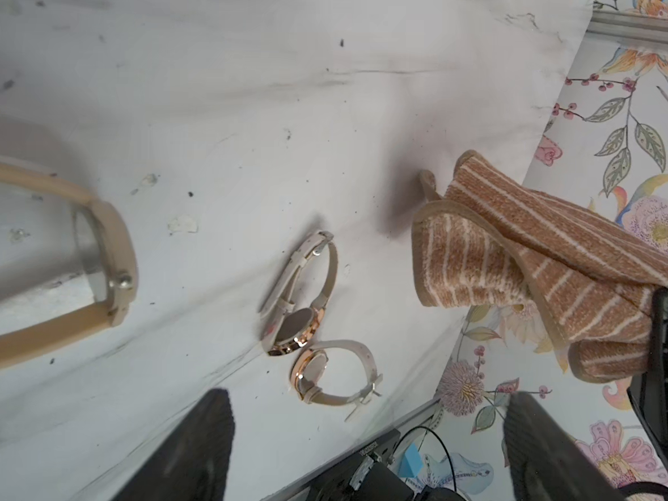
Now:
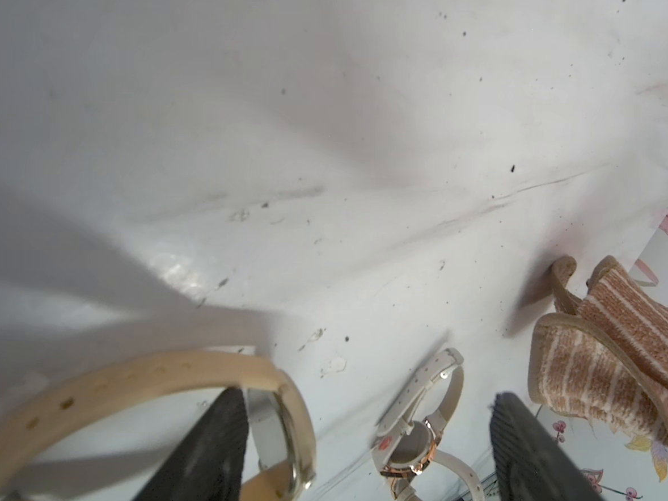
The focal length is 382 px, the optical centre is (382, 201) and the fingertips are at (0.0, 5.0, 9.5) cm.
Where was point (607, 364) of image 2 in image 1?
[477, 242]
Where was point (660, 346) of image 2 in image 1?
[516, 209]
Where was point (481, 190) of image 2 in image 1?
[311, 58]
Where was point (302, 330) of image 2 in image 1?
[130, 170]
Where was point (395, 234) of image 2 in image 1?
[216, 76]
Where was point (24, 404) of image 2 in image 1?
out of view
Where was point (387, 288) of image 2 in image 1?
[224, 140]
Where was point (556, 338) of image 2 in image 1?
[430, 231]
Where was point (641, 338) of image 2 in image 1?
[499, 206]
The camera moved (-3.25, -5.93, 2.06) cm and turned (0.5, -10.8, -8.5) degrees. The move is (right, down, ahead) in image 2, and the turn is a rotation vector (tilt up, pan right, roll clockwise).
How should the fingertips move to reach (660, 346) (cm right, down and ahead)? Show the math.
Match in image 1: (516, 209)
Lens distortion: small
Corrected for the turn = (516, 209) rotated by (-0.5, 10.8, 8.5) degrees = (600, 240)
Shift in y = 240 − 346 = -106 px
Pixels from centre = 240 − 201 = 39 px
Depth = (focal length × move down − pixels from centre × move ahead) ÷ shift = (382 × (-5.93) − 39 × 2.06) ÷ (-106) = (-2265.26 − 80.34) ÷ (-106) = -2345.6 ÷ (-106) = 22.1 cm
Right of the camera ≈ 16.1 cm
Down from the camera ≈ 7.9 cm
From the fingertips = (right, down, depth) − fingertips = (16.1, 7.9, 22.1) − (0.0, 5.0, 9.5) = (16.1, 2.9, 12.6) cm
Between the fingers? no
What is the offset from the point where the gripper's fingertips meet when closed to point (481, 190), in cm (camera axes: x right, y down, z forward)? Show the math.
Match in image 1: (311, 58)
Lens distortion: small
Corrected for the turn = (311, 58) rotated by (-0.5, 10.8, 8.5) degrees = (405, 60)
Shift in y = 60 − 190 = -130 px
Pixels from centre = 60 − 201 = -141 px
Depth = (focal length × move down − pixels from centre × move ahead) ÷ shift = (382 × (-5.93) − (-141) × 2.06) ÷ (-130) = (-2265.26 − (-290.46)) ÷ (-130) = -1974.8 ÷ (-130) = 15.2 cm
Right of the camera = (x − centre x) × depth ÷ focal length = (481 − 382) × 15.2 ÷ 382 = 3.9 cm
Down from the camera = (y − centre y) × depth ÷ focal length = (190 − 201) × 15.2 ÷ 382 = -0.4 cm
From the fingertips = (right, down, depth) − fingertips = (3.9, -0.4, 15.2) − (0.0, 5.0, 9.5) = (3.9, -5.4, 5.7) cm
Between the fingers? no
